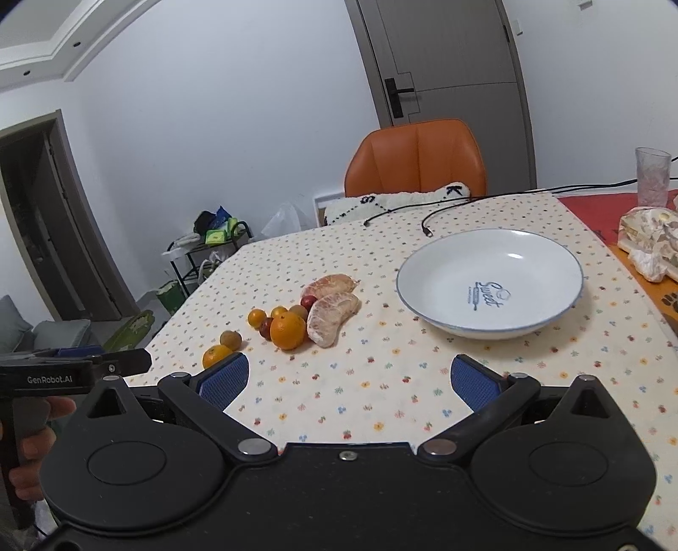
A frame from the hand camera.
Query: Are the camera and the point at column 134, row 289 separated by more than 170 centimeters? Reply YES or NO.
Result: YES
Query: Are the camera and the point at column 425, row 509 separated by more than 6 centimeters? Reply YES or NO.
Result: NO
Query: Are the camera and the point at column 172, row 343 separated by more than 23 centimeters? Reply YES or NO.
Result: YES
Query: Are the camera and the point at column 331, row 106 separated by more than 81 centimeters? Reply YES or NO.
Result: YES
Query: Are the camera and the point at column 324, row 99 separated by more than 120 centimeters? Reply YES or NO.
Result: YES
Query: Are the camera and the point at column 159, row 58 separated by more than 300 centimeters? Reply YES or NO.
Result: NO
